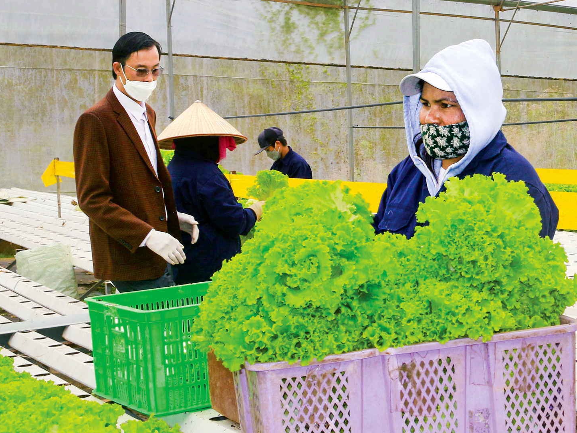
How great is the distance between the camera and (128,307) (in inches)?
66.4

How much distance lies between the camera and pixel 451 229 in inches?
46.4

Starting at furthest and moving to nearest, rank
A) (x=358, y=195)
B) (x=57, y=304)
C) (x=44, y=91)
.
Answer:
(x=44, y=91)
(x=57, y=304)
(x=358, y=195)

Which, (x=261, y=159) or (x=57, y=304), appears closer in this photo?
(x=57, y=304)

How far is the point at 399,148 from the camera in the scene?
1624cm

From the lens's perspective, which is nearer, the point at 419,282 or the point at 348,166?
the point at 419,282

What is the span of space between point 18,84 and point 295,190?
40.4 ft

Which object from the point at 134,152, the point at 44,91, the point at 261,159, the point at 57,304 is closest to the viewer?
the point at 134,152

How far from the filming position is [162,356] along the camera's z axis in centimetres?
164

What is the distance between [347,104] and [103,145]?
44.4 feet

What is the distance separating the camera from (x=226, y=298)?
121 centimetres

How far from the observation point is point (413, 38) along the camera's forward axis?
337 inches

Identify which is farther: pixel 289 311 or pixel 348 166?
pixel 348 166

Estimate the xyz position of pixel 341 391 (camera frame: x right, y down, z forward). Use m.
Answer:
(0.08, 0.27, 1.13)

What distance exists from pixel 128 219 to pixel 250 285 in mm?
1234

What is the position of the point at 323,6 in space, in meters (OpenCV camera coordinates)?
(0.71, -4.23, 14.43)

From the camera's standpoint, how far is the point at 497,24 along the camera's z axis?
15.9m

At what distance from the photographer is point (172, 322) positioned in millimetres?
1650

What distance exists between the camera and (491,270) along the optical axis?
1160 mm

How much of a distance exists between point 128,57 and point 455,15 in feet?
46.3

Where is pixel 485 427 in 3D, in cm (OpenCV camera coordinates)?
(32, 34, 116)

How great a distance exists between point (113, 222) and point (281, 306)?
1.33m

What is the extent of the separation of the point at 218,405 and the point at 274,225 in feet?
1.69
